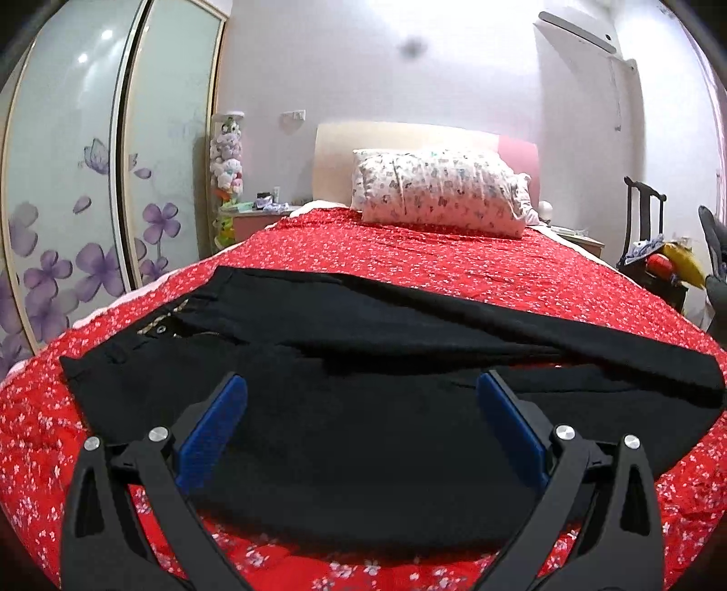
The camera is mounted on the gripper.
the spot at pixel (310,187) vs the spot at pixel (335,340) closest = spot at pixel (335,340)
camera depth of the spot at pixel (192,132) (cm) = 149
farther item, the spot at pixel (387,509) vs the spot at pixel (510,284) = spot at pixel (510,284)
